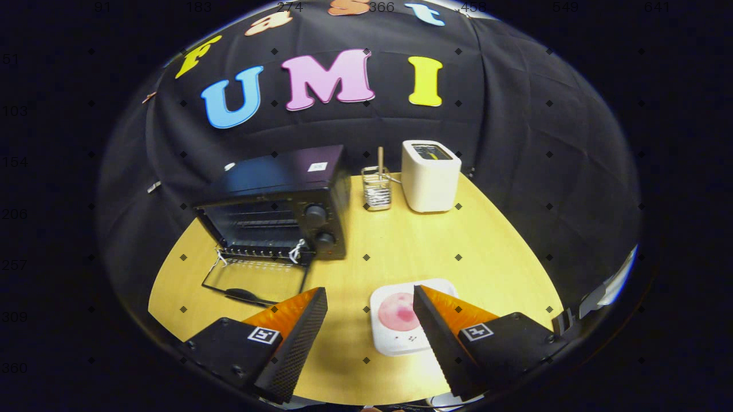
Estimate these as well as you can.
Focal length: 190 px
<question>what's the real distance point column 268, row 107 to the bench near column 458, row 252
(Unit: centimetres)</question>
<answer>Around 88.3 centimeters.</answer>
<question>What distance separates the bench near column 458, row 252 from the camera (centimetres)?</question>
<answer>Around 36.6 centimeters.</answer>
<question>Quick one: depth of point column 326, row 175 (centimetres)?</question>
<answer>Around 29.6 centimeters.</answer>
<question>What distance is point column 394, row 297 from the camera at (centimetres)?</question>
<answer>Around 28.7 centimeters.</answer>
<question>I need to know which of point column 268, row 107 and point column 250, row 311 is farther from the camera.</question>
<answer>Point column 268, row 107.</answer>
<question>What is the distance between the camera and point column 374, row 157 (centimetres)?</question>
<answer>Around 81.9 centimeters.</answer>
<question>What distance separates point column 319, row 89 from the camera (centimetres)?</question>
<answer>Around 57.3 centimeters.</answer>
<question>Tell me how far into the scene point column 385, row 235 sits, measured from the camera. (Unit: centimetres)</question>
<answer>Around 43.2 centimeters.</answer>
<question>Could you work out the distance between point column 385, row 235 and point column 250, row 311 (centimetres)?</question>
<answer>Around 35.3 centimeters.</answer>
